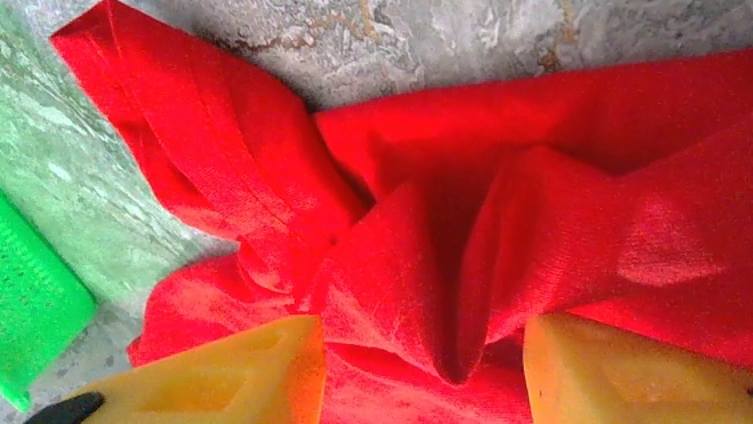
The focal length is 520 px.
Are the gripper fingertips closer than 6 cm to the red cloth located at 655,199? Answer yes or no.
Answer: yes
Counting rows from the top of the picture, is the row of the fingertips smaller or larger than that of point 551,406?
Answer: smaller
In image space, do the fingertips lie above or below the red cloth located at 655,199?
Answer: below
